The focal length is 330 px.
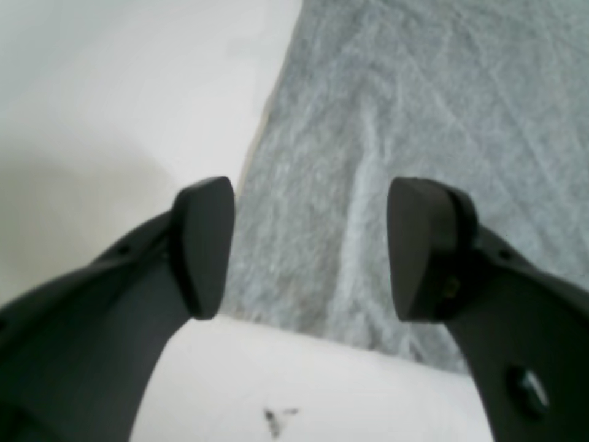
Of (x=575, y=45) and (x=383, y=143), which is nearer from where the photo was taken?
(x=383, y=143)

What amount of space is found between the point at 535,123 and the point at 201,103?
0.895ft

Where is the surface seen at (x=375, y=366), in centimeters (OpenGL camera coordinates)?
(4.7, -8.4, -19.0)

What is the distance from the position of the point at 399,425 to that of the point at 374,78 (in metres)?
0.25

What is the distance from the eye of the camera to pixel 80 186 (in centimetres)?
22.0

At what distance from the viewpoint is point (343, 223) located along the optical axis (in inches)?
8.51

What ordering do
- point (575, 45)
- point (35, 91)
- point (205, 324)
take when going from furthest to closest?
1. point (575, 45)
2. point (35, 91)
3. point (205, 324)

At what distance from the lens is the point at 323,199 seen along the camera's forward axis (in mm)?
222

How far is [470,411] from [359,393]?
6.5cm

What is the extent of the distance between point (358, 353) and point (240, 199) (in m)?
0.12

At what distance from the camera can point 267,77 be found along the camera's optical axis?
267 mm

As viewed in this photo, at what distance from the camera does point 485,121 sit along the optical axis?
264 millimetres

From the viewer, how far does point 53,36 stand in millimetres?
261

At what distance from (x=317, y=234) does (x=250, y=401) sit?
0.335 feet

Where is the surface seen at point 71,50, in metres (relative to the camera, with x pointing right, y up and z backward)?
(-0.165, 0.127, -0.258)

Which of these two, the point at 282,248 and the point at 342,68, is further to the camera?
the point at 342,68

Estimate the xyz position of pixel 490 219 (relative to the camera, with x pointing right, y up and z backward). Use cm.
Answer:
(14.0, 0.1, -22.8)

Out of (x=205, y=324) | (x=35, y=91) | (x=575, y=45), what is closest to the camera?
(x=205, y=324)

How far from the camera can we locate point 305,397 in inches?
7.17

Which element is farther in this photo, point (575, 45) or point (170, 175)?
point (575, 45)

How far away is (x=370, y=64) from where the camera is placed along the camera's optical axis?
27.9cm

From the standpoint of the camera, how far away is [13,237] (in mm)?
204
